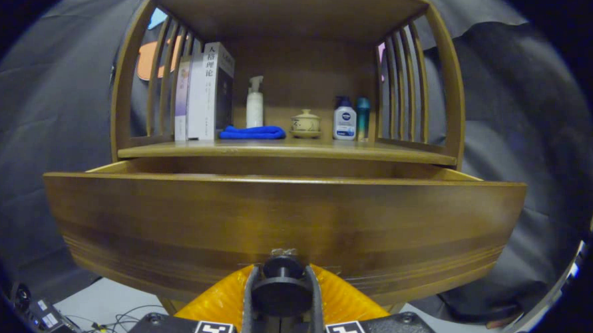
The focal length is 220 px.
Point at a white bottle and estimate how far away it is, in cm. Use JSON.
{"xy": [254, 97], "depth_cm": 52.6}
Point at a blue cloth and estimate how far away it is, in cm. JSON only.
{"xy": [263, 131], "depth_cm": 45.4}
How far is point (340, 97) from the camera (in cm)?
55.3
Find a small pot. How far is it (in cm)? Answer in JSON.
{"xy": [304, 121], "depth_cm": 51.2}
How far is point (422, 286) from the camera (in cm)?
16.3
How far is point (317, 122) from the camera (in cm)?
51.7
